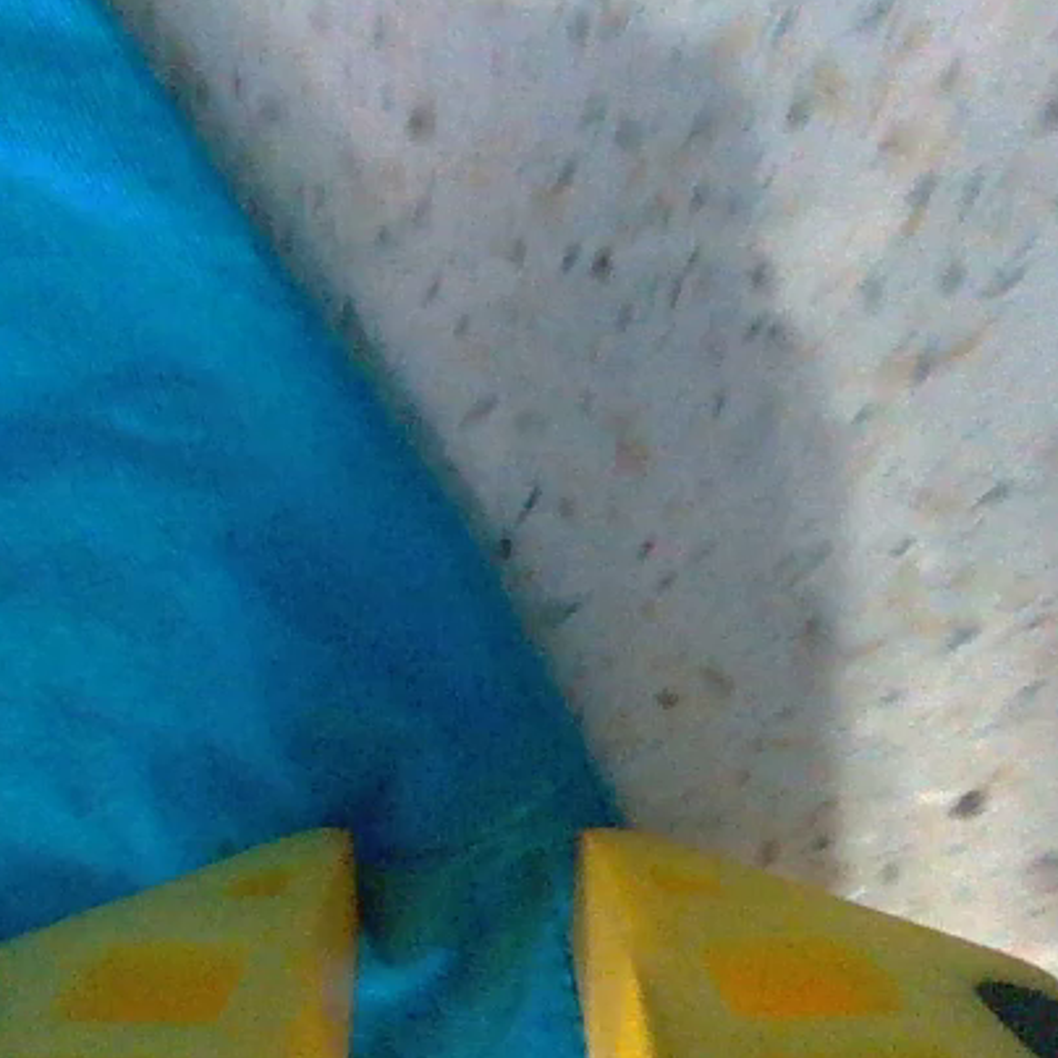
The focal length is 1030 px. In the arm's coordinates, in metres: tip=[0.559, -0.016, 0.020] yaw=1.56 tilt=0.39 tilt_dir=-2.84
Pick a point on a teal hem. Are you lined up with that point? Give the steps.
Teal hem: pixel (475, 1012)
Spot straight below the gripper: (469, 870)
Gap right in the image ≈ 0.000 m
Gap up in the image ≈ -0.014 m
Image right, in the arm's axes = (cos(yaw), sin(yaw)) = (cos(1.56), sin(1.56)) = (0.011, 1.000)
Image up, in the arm's axes = (-sin(yaw), cos(yaw)) = (-1.000, 0.011)
Move = gap right × image right + gap up × image up = 0.000 × (0.011, 1.000) + (-0.014) × (-1.000, 0.011) = (0.014, 0.000) m
Target = tip + move = (0.559, -0.016) + (0.014, 0.000) = (0.573, -0.016) m
Distance to move = √(0.014² + 0.000²) = 0.014 m
Lined up (within 0.02 m)? 0.014 < 0.02, so yes
